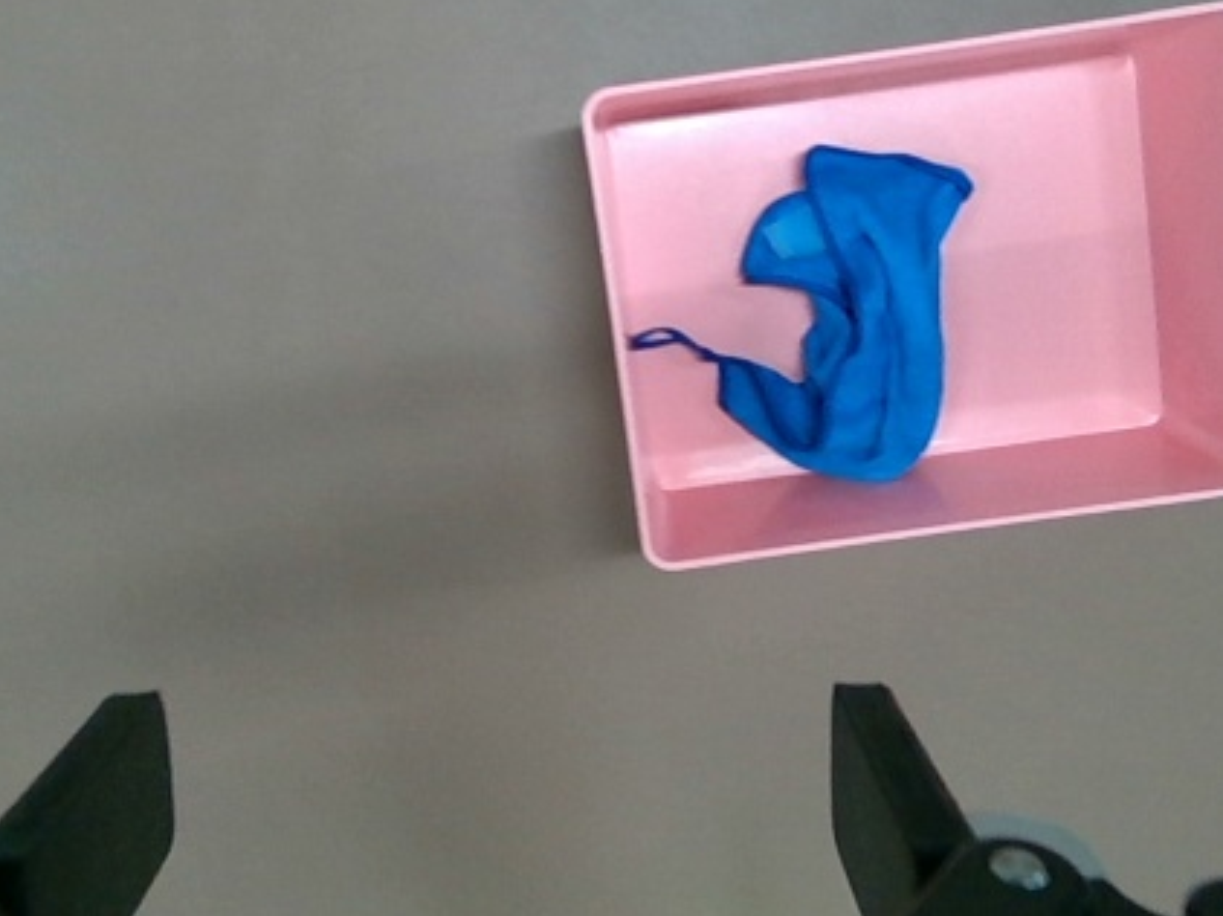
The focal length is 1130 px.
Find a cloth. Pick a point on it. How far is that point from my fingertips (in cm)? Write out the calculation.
Where the fingertips would meet: pixel (501, 708), depth ≈ 16.4 cm
Cloth: pixel (859, 329), depth ≈ 61.6 cm
Forward = object depth − fingertip depth = 61.6 − 16.4 = 45.2 cm
Right of the fingertips ≈ 16.7 cm
Down from the fingertips ≈ -4.4 cm
Distance = √(forward² + right² + down²) = √(45.2² + 16.7² + (-4.4)²) = 48.4 cm
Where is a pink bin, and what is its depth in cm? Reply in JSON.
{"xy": [931, 523], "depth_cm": 57.4}
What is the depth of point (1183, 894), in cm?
68.4
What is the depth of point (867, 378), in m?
0.618
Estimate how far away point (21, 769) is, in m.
0.692
